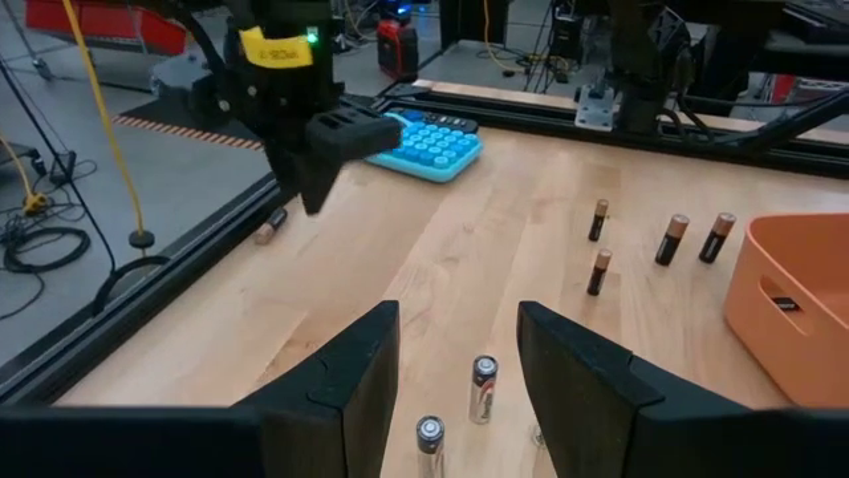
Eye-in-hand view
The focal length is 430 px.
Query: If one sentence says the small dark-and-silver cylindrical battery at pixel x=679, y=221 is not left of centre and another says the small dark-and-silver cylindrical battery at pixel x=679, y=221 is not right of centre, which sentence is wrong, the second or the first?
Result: the second
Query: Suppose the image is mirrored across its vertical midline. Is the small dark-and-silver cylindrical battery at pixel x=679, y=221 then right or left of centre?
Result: left
